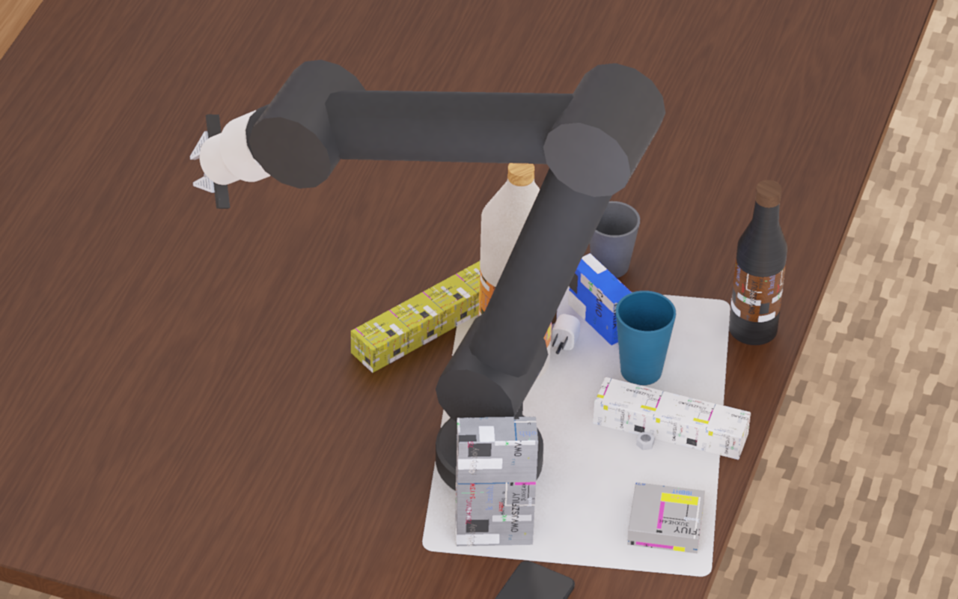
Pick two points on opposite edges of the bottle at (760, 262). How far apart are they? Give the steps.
Real size ~ 6.0 cm
Opposite edges: (735, 259), (785, 265)
Size in pixels = sqrt((785 - 735)**2 + (265 - 259)**2) = 50 px
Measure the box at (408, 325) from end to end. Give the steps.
Real size ~ 17.8 cm
Opposite edges: (355, 355), (479, 287)
Size in pixels = sqrt((479 - 355)**2 + (355 - 287)**2) = 141 px
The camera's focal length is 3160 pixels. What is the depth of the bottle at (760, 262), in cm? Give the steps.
Depth = focal length * real size / size in pixels = 3160 * 6.0 / 50 = 379.2 cm
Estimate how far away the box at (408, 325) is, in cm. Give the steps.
Depth = focal length * real size / size in pixels = 3160 * 17.8 / 141 = 398.9 cm
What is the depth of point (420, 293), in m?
3.869
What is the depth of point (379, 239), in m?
3.995
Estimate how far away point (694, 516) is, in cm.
363.2
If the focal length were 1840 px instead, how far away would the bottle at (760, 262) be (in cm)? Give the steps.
Depth = focal length * real size / size in pixels = 1840 * 6.0 / 50 = 220.8 cm
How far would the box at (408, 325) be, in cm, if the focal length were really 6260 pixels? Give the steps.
Depth = focal length * real size / size in pixels = 6260 * 17.8 / 141 = 790.3 cm
